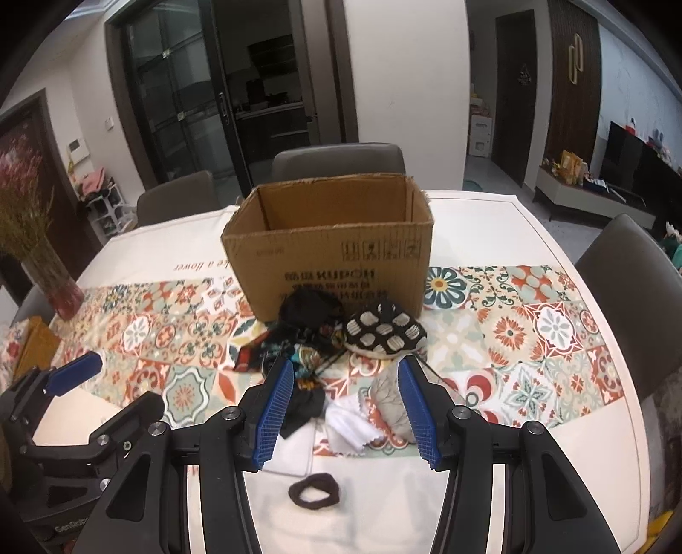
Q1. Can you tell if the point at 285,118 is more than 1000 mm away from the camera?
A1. Yes.

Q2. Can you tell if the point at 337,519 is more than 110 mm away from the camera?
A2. Yes.

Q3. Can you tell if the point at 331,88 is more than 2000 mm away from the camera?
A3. No.

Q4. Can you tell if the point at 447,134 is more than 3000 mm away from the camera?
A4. No.

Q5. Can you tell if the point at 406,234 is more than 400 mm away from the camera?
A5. No.

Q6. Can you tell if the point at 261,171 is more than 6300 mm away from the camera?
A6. No.

